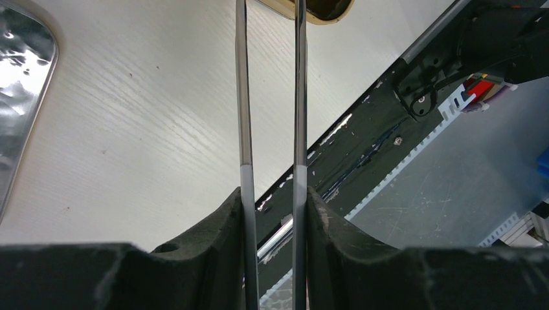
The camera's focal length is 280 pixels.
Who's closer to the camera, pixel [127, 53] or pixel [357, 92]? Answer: pixel [127, 53]
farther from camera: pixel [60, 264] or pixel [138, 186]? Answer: pixel [138, 186]
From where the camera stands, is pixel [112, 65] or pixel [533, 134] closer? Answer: pixel [112, 65]
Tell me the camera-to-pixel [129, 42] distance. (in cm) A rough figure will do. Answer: 20
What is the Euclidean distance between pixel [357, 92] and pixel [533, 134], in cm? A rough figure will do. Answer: 35
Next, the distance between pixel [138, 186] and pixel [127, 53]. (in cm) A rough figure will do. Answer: 12
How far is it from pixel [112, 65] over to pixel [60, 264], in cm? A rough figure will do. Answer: 21
